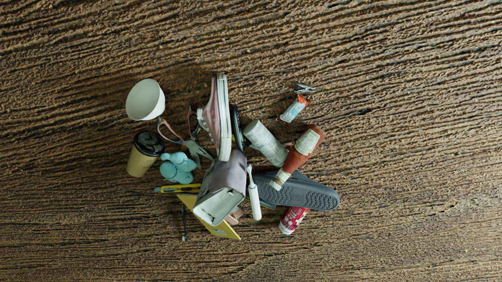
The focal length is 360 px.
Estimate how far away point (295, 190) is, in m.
1.032
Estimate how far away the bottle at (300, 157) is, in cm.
99.3
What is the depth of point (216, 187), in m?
0.965
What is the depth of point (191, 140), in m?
1.015
